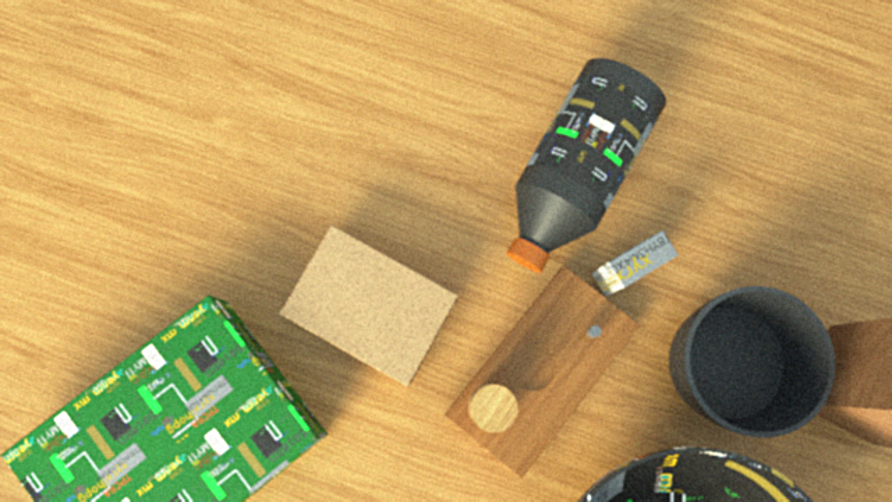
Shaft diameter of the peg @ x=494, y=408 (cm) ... 3.2 cm
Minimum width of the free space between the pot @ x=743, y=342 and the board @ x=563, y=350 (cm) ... 2.7 cm
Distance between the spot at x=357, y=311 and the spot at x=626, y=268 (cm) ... 19.7 cm
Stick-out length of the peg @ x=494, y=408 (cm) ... 5.7 cm
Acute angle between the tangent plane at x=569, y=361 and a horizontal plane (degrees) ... 0 deg
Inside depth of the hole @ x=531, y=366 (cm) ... 0.3 cm
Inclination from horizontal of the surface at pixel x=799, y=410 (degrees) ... 86 deg
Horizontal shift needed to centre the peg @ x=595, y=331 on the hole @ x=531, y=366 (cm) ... 5.3 cm
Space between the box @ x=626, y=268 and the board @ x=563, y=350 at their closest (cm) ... 0.4 cm
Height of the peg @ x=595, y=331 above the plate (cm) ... 1.6 cm
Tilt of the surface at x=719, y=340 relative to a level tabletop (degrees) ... 0 deg
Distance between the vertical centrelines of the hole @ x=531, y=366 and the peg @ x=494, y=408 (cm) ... 4.3 cm
